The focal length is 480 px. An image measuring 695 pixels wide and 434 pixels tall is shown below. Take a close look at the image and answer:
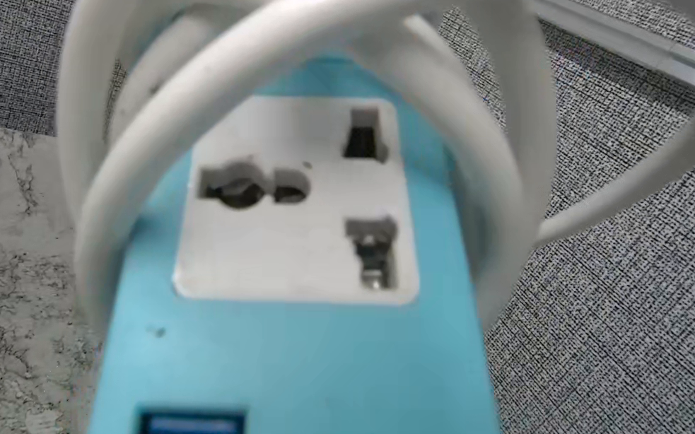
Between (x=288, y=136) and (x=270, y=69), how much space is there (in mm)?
23

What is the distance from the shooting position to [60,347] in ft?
1.490

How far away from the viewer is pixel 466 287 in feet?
0.240

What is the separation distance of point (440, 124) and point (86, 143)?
5.5cm

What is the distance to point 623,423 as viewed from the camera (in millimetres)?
591

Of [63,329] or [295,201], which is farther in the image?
[63,329]

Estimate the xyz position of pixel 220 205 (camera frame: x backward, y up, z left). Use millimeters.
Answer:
(-76, 2, 21)

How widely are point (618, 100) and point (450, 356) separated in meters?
0.628

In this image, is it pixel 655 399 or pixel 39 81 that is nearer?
pixel 655 399

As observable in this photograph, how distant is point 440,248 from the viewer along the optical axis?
0.247 feet

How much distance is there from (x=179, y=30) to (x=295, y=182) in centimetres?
2.9

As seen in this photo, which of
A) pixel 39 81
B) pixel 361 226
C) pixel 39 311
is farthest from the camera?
pixel 39 81

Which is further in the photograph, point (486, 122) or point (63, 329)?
point (63, 329)

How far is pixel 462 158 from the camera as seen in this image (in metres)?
0.076

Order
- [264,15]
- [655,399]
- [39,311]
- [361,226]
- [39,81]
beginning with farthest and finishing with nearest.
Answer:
[39,81] → [655,399] → [39,311] → [361,226] → [264,15]

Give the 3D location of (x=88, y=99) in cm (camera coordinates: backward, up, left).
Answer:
(-6.7, 1.7, 4.0)

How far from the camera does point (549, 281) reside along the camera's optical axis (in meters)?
0.653

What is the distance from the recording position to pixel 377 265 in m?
0.076

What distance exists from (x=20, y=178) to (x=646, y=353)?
77.4 centimetres

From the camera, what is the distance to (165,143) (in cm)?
6.1

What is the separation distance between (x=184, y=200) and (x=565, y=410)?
65.6 cm

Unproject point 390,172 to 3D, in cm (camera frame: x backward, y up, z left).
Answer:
(-8.1, 0.7, -0.7)

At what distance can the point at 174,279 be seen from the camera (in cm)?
6.7
